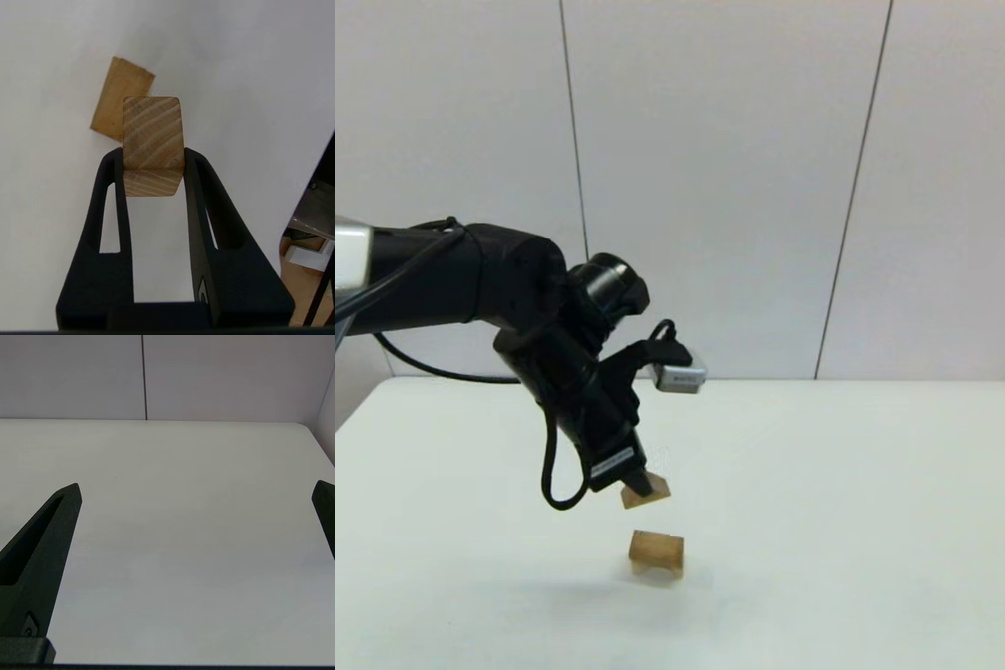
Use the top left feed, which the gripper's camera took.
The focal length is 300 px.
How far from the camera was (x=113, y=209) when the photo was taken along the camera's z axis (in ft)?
0.989

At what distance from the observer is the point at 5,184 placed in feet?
0.911

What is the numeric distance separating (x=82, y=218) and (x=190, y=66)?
0.589ft

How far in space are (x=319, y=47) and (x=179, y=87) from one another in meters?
0.131

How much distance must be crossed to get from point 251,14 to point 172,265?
258mm

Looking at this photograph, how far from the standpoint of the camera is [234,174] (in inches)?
12.25

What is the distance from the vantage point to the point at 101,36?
9.99 inches

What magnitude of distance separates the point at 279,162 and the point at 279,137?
0.025m

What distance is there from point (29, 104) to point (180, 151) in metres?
0.195

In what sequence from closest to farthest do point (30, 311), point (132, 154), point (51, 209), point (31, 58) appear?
point (132, 154)
point (31, 58)
point (51, 209)
point (30, 311)

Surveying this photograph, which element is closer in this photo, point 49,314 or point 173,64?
point 173,64

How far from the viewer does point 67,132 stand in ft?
0.894

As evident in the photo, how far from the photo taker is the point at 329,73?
29.6 centimetres

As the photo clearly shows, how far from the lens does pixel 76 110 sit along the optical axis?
0.268 m

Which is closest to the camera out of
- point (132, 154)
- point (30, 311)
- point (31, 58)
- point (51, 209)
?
point (132, 154)

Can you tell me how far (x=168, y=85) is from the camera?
275 mm

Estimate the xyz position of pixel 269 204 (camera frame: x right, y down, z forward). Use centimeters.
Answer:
(10.6, 4.0, 32.8)

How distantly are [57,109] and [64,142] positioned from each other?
3.2 centimetres

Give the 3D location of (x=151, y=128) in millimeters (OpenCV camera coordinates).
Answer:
(-7, -16, 124)

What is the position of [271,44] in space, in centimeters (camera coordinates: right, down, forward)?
(9.2, -11.0, 27.9)

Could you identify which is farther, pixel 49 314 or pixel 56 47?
pixel 49 314

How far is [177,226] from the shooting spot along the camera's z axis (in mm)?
319

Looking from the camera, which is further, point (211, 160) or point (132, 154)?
point (211, 160)
